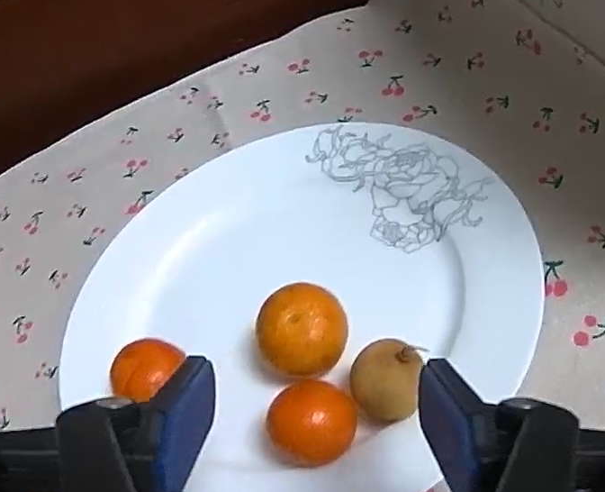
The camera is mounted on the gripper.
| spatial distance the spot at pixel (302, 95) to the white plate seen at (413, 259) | 149mm. |
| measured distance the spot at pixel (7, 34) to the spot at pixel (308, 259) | 277mm. |
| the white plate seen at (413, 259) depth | 273mm. |
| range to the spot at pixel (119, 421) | 102mm. |
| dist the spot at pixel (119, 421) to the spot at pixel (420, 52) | 319mm. |
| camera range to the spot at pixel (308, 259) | 292mm. |
